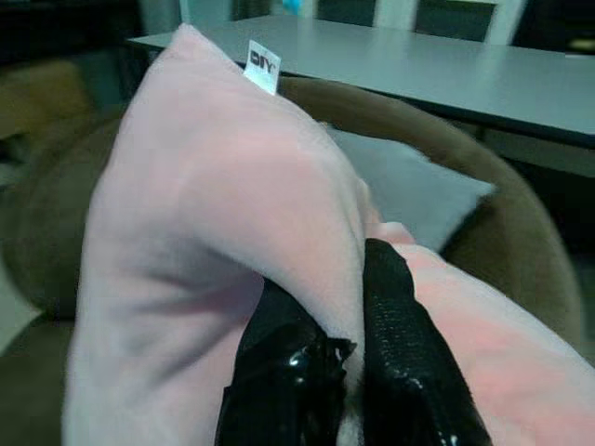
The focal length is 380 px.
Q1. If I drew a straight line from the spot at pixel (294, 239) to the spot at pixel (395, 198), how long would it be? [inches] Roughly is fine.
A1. around 17 in

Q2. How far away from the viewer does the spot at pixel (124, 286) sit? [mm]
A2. around 114 mm

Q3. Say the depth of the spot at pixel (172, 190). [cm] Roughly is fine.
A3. around 9 cm

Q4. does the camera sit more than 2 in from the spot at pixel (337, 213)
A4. yes

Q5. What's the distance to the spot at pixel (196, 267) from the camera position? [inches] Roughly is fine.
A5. around 4 in

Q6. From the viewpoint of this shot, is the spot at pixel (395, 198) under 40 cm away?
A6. no

